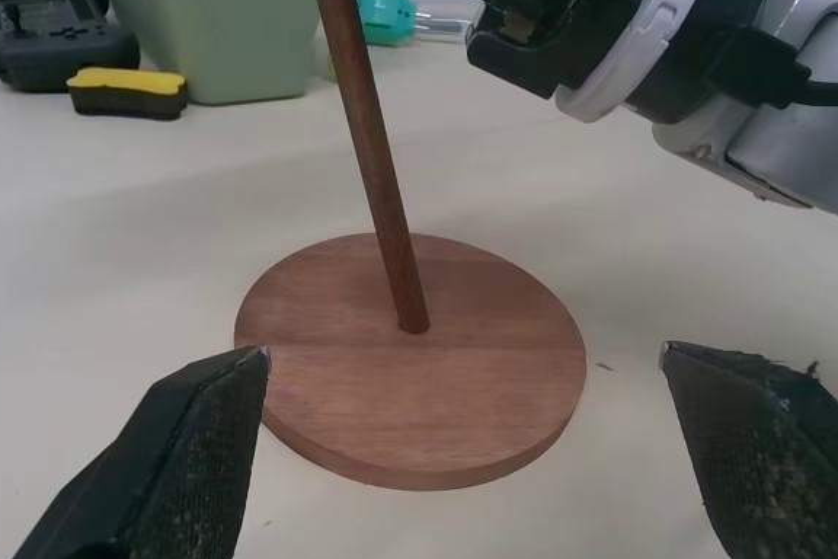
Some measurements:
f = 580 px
Calculate the distance from the black controller to the yellow block. No need to be exact.

4 inches

What's the z-distance of the black controller from the camera? No need to be exact.

16 inches

Test: the yellow block width greater than 1.8 inches? Write 1 for yes and 0 for no.

0

How far is the yellow block from me, looking through this camera? No need to be exact.

15 inches

